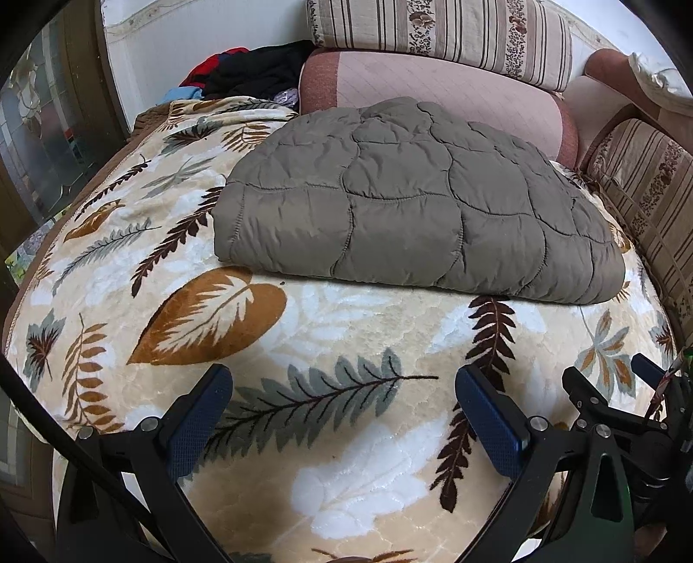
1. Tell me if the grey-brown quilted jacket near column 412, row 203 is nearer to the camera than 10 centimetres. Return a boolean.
false
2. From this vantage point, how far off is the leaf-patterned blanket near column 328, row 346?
22.5 centimetres or so.
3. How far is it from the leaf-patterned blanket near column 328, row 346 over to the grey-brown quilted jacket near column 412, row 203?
14.0 centimetres
